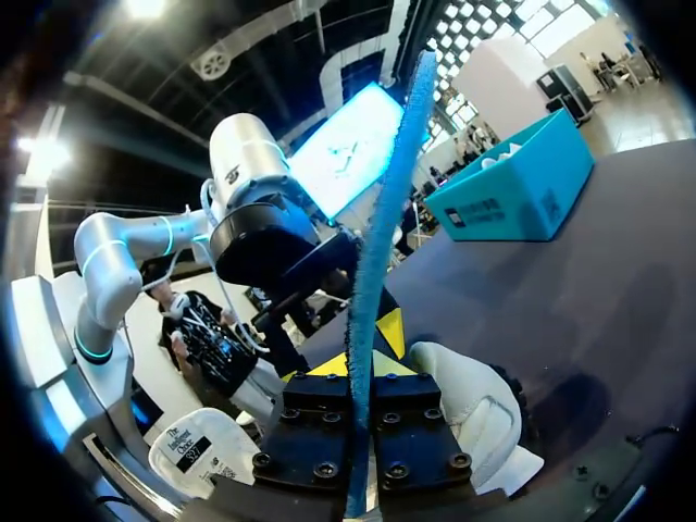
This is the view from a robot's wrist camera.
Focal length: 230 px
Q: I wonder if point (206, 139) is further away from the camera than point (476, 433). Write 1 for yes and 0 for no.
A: 1
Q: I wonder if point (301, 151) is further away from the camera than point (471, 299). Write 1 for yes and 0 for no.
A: 1
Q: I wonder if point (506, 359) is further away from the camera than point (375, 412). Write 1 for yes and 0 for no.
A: 1
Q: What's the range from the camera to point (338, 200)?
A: The depth is 174.3 cm.
